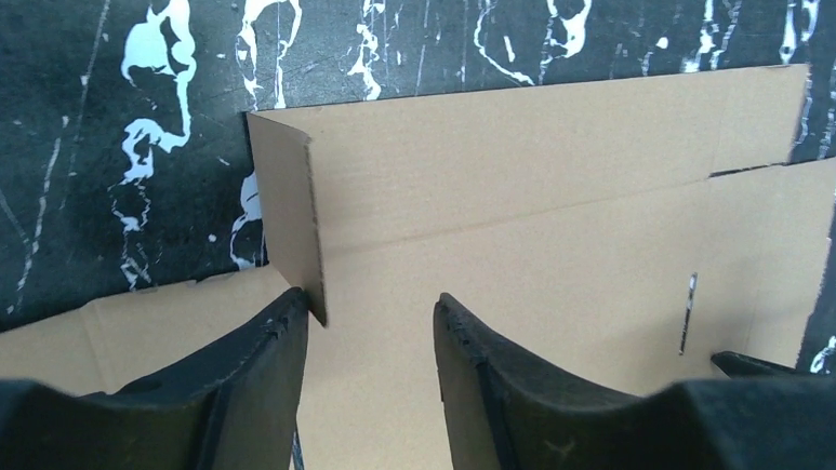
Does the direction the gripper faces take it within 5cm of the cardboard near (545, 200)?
No.
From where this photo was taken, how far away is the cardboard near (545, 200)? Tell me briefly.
Along the camera's viewing axis, the cardboard near (545, 200) is 22.9cm out.
